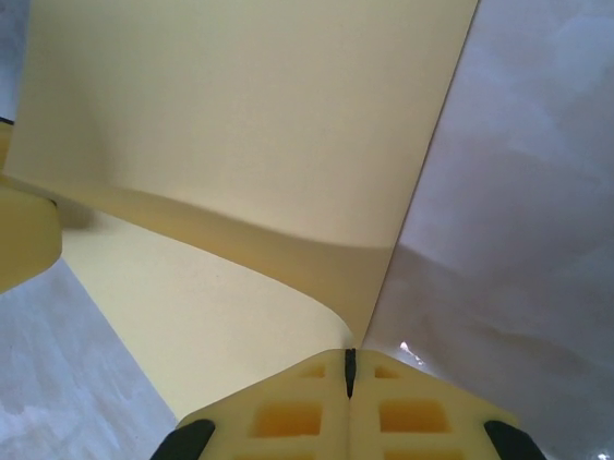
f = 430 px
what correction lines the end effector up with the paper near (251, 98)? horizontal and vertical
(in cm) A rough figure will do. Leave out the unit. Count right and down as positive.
(-3, -5)

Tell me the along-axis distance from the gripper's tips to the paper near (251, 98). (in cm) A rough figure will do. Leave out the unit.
5

